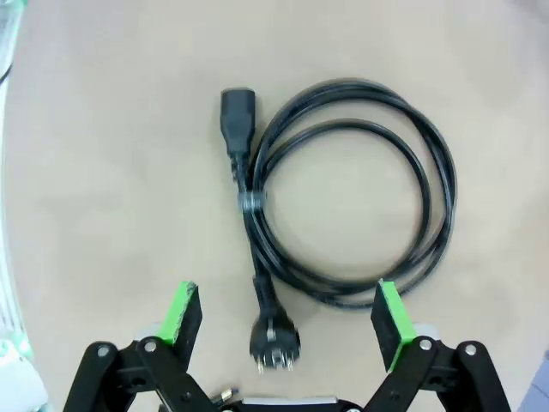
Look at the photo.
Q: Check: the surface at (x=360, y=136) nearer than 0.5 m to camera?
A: yes
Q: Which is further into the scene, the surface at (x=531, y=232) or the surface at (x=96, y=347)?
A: That's the surface at (x=531, y=232).
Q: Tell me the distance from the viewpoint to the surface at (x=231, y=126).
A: It's 0.190 m away.
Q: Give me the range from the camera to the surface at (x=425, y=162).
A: Approximately 0.209 m.
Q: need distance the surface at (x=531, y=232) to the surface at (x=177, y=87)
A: 0.324 m
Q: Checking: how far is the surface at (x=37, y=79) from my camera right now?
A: 0.206 m, roughly.
